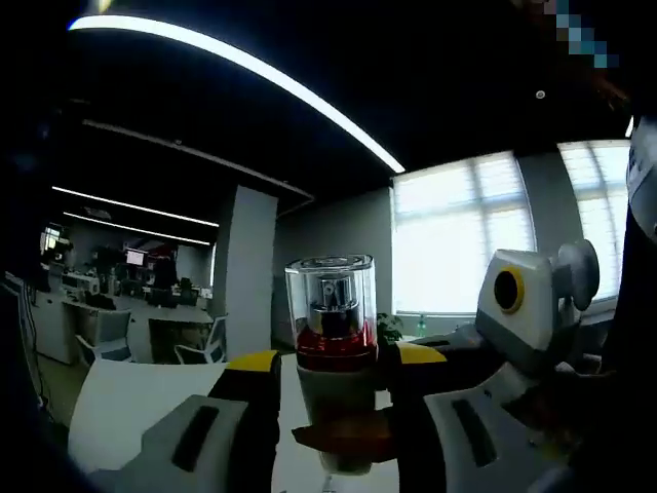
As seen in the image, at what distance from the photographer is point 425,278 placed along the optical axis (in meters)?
2.40

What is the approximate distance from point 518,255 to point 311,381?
14.2 cm

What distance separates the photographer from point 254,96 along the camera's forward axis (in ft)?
5.52

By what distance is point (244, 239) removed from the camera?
3010 mm

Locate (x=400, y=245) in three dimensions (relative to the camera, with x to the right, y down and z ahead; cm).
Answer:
(87.1, -0.8, 268.8)

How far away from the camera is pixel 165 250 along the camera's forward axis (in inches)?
186.46

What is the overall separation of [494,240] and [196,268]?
644.9 cm

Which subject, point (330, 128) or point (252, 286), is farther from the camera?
point (252, 286)

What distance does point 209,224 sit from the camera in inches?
190.46

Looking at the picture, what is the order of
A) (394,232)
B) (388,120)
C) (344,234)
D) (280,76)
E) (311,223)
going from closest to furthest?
(280,76) → (388,120) → (394,232) → (344,234) → (311,223)

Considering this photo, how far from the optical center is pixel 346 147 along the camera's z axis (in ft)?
8.21

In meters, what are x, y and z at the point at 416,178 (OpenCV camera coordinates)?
(1.119, -0.916, 2.664)

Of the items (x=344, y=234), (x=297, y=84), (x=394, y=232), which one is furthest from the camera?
(x=344, y=234)

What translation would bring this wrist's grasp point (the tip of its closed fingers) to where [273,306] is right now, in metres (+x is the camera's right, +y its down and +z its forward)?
(-1.137, 1.103, 3.850)

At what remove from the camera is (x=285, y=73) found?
3.777 ft

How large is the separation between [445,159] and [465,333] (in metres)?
2.81

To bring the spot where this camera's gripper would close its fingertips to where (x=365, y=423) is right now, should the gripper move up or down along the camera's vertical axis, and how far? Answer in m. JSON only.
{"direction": "down", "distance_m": 0.035}

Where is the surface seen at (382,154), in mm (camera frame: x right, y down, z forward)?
(532, -986, 2146)

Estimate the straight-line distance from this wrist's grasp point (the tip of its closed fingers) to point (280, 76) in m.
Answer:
1.66

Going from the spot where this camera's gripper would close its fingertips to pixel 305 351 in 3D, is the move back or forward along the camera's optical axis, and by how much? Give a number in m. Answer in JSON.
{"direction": "back", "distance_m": 0.035}

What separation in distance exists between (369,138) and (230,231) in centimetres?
222.8

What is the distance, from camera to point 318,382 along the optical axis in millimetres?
85

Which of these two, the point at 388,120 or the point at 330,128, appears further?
the point at 330,128

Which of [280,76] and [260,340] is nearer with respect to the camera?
[280,76]

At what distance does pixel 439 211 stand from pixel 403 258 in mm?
747

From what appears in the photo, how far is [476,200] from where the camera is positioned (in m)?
2.06

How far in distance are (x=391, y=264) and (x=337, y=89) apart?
2120 millimetres
